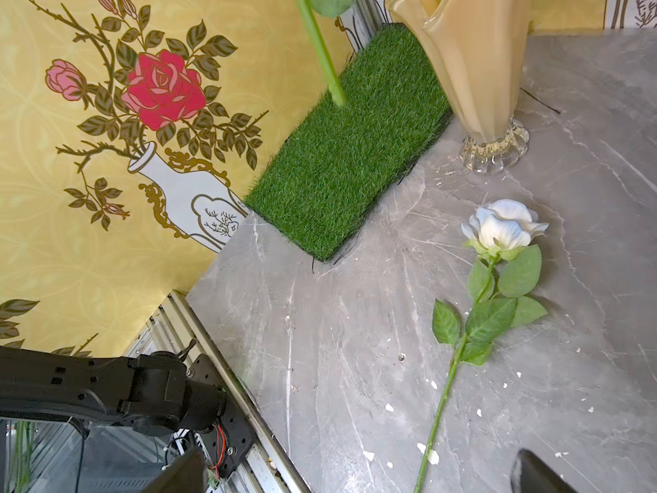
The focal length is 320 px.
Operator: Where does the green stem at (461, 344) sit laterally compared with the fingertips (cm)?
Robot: 12.0cm to the right, approximately.
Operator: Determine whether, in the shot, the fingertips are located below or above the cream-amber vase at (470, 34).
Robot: The fingertips appear below the cream-amber vase at (470, 34) in the shot.
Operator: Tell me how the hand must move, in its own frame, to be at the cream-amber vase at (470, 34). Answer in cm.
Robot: Go 10.1cm to the right, 14.7cm up and 28.4cm forward.
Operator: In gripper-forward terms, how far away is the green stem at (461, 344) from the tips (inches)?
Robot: Approx. 9.2in.
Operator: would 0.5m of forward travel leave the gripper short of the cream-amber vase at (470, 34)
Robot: No
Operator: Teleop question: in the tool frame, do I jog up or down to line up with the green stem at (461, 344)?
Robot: In the end effector's frame, pointing straight at the green stem at (461, 344) requires the gripper to move down.
